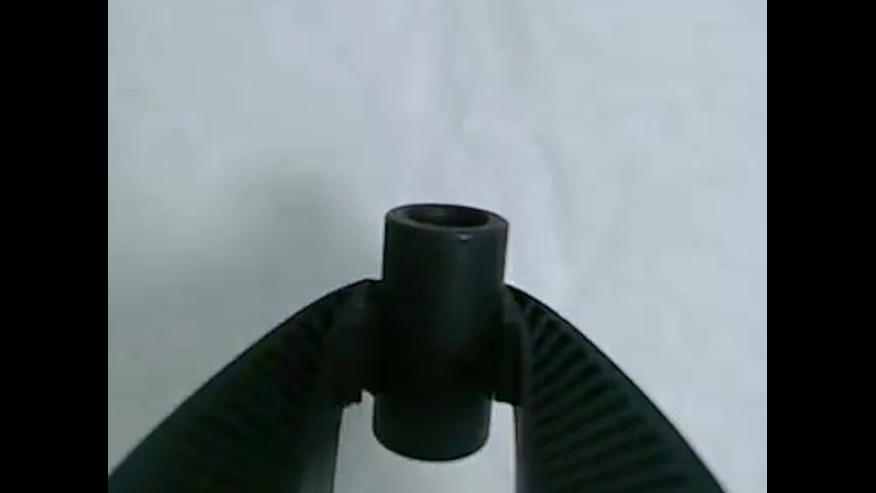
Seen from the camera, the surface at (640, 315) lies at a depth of 17.2 cm.
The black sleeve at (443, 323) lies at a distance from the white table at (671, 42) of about 9.7 cm.
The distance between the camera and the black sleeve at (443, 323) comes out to 12.5 cm.
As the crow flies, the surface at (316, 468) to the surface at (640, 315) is 9.5 cm.
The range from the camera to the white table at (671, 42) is 17.8 cm.
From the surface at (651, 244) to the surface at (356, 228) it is 6.7 cm.
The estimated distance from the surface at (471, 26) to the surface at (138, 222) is 8.9 cm.
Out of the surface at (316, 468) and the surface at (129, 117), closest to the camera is the surface at (316, 468).
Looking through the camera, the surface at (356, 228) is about 17.6 cm away.
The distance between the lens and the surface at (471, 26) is 17.9 cm.
